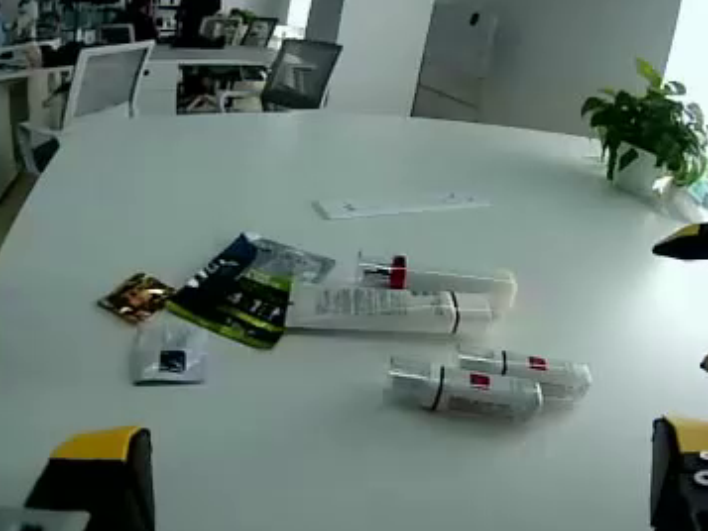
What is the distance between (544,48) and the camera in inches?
99.60

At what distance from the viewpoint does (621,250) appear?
598 millimetres

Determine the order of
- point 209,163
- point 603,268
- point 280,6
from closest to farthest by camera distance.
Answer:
point 603,268 < point 209,163 < point 280,6

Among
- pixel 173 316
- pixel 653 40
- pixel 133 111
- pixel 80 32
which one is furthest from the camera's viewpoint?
pixel 80 32

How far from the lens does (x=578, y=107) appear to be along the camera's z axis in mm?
2402

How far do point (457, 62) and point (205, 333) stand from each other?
11.551 feet

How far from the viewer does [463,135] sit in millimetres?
1108

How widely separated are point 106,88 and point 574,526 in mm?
1851

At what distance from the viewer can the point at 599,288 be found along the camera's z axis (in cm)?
48.5

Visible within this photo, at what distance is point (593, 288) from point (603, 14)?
2.667 meters

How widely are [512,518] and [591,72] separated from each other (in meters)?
2.898

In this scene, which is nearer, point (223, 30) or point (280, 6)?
point (223, 30)

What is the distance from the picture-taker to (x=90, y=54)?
45.60 inches

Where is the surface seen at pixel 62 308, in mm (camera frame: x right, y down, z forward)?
(-284, 46, 331)

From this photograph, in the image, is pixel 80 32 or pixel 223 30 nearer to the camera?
pixel 223 30

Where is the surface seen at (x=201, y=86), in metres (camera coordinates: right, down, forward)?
(-1.221, -1.352, 2.869)

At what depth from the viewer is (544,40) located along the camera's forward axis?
251.9 centimetres

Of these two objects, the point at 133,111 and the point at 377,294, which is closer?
the point at 377,294

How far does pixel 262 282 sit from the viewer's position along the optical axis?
1.352ft

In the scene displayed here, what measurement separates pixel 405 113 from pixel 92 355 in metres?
3.079

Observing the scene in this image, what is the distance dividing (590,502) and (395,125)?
1.025m

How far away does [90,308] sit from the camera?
340 mm

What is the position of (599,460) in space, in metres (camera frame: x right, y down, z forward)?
(0.186, 0.159, 0.259)
